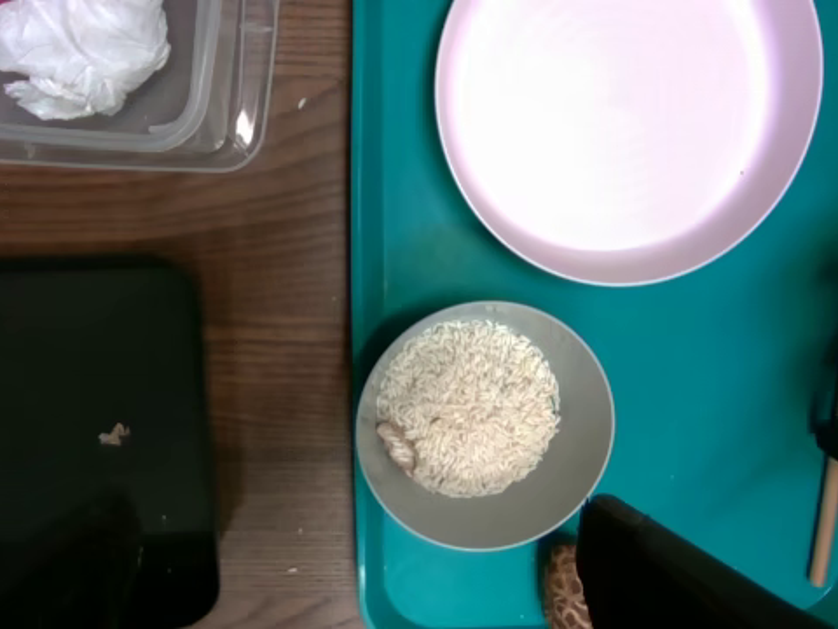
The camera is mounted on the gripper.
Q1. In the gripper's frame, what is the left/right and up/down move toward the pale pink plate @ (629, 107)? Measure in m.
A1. right 0.136; up 0.042

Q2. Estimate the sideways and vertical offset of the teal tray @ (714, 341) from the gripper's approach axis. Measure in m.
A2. right 0.194; down 0.076

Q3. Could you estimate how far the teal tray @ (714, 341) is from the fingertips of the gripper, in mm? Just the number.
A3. 289

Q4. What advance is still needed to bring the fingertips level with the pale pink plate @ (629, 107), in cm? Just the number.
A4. 23.2

